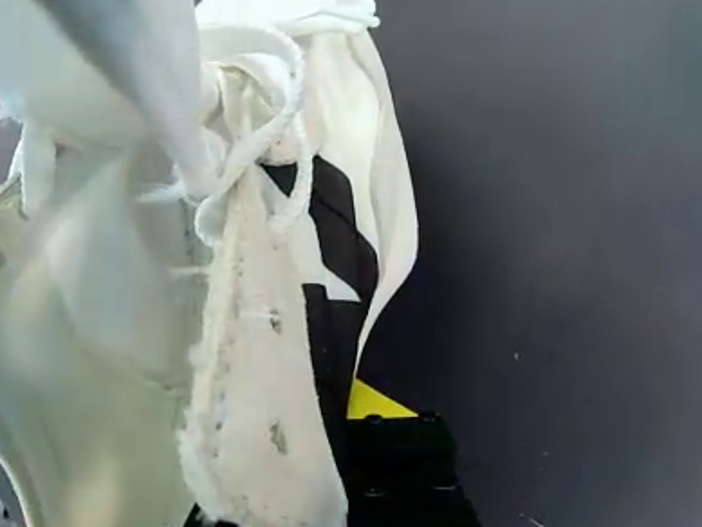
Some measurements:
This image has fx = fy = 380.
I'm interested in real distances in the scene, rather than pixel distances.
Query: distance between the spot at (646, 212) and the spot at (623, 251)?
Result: 3.5 centimetres
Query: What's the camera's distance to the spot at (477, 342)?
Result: 19.0 centimetres
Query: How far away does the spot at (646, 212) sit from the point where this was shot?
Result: 18.4 centimetres
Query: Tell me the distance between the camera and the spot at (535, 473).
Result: 16.5 centimetres
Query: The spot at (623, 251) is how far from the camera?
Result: 18.3 centimetres
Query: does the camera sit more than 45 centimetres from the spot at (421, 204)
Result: no
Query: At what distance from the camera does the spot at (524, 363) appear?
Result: 18.2 centimetres
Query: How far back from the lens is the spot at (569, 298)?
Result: 18.5 centimetres
